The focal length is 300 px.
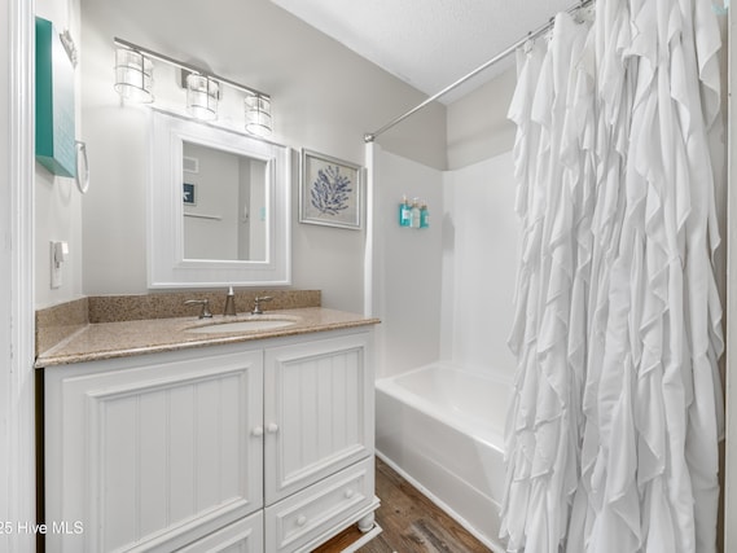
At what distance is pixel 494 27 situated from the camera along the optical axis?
1691 millimetres

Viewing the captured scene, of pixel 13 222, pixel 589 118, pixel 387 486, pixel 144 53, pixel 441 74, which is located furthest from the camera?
pixel 441 74

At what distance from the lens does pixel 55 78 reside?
0.77 m

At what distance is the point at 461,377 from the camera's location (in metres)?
2.27

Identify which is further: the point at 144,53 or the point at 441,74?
the point at 441,74

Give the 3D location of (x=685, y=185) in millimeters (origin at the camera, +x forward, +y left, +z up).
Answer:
(662, -722, 205)

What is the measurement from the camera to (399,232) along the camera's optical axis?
2180 mm

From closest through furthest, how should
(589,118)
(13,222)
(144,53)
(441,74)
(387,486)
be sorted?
1. (13,222)
2. (589,118)
3. (144,53)
4. (387,486)
5. (441,74)

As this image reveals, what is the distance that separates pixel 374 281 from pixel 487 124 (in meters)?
1.43

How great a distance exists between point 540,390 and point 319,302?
1.21 meters

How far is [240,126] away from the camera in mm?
1522

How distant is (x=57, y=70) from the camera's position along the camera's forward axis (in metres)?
0.80

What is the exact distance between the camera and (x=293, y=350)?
1091 millimetres

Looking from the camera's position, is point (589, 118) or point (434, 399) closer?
point (589, 118)

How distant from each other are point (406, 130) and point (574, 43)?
1.40 meters

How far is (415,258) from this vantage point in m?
2.28

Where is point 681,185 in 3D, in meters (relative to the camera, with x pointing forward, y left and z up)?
(0.66, -0.71, 0.21)

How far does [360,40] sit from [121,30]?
121cm

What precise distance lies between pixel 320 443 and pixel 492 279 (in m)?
1.62

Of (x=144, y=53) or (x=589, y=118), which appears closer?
(x=589, y=118)

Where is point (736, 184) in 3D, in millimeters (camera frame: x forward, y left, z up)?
(521, -662, 165)

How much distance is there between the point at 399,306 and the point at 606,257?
4.83 feet

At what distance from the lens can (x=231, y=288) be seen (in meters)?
1.44
